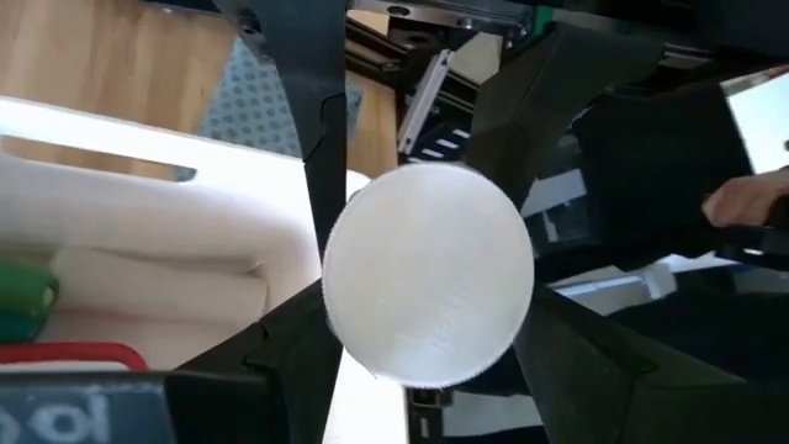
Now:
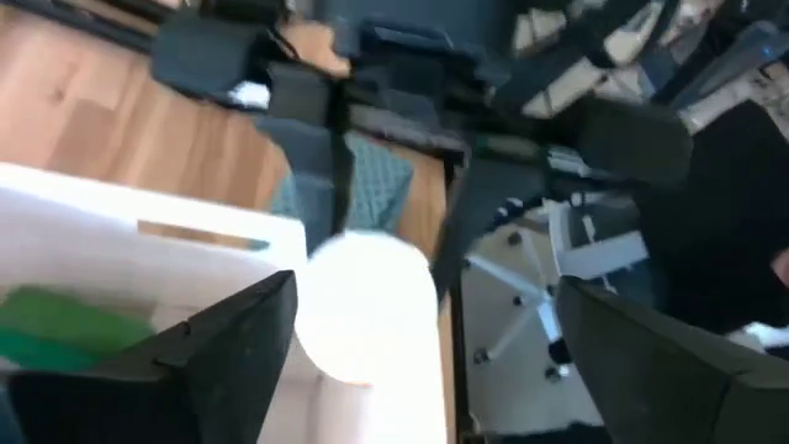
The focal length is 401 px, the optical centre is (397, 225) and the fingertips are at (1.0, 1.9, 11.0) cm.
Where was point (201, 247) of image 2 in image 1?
[115, 177]
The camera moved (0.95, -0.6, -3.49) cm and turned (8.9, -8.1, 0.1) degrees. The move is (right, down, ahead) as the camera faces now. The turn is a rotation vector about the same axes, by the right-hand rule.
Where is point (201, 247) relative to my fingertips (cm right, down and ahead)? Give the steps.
In image 1: (115, 177)
Lens distortion: small
Corrected for the turn = (115, 177) rotated by (-8.9, 8.1, -0.1) degrees = (194, 241)
Parallax in x = 194 − 201 = -7 px, too small to triangulate
Depth by eye ≈ 26.8 cm
Right of the camera = (x − centre x) × depth ÷ focal length = (201 − 397) × 26.8 ÷ 401 = -13.1 cm
Down from the camera = (y − centre y) × depth ÷ focal length = (247 − 225) × 26.8 ÷ 401 = 1.5 cm
Offset = (right, down, depth) − fingertips = (-13.1, 1.5, 26.8) − (1.0, 1.9, 11.0) = (-14.1, -0.4, 15.8) cm
Would the fingertips close on that exact spot? no
